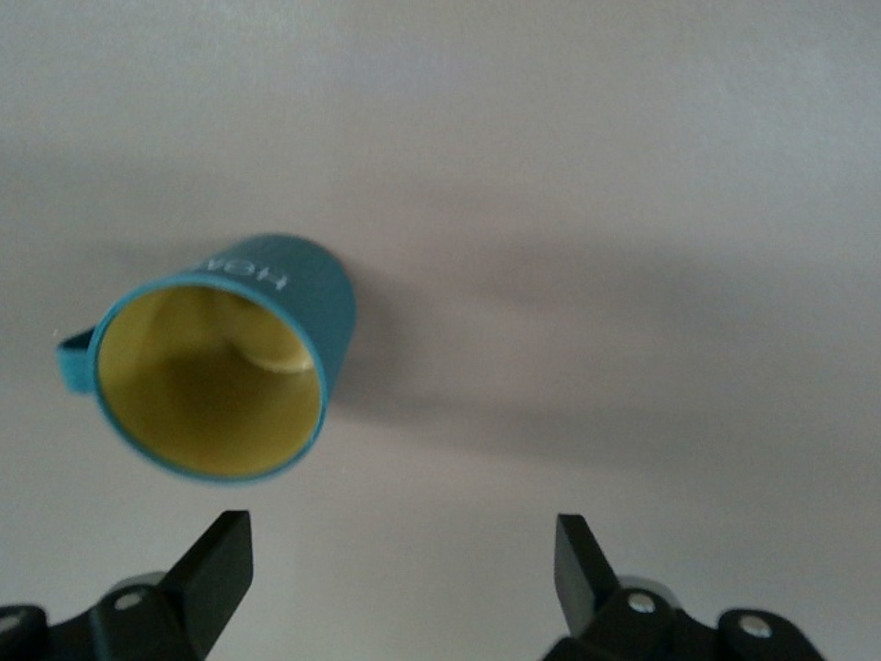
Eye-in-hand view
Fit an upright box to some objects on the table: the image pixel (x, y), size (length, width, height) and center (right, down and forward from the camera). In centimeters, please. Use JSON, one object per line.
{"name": "blue mug", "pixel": [226, 366], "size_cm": [9.1, 9.1, 8.8], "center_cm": [-8.4, 0.6, 23.4]}

